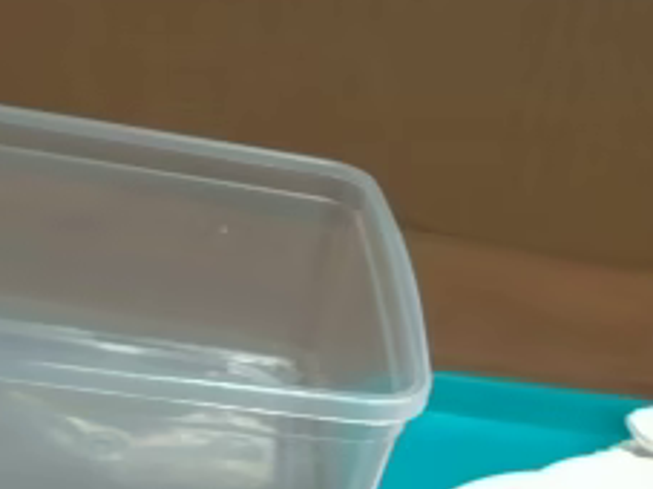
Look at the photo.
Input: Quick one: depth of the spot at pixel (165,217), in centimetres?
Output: 40.8
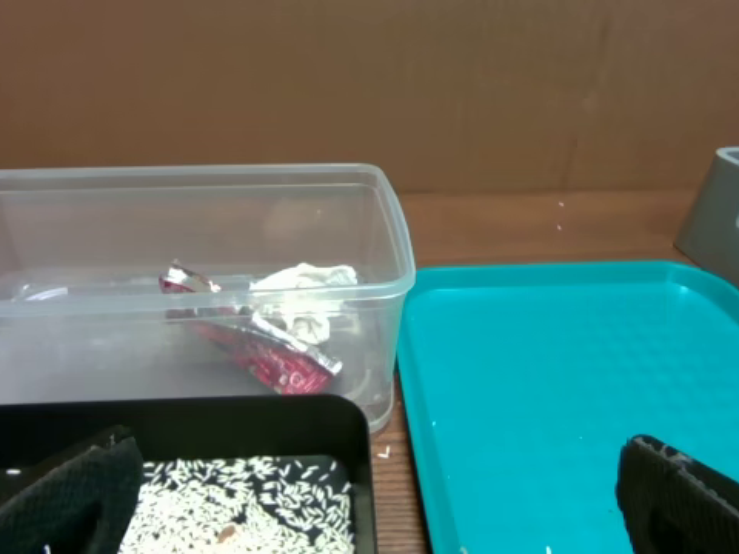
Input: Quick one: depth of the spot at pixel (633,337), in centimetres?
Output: 38.5
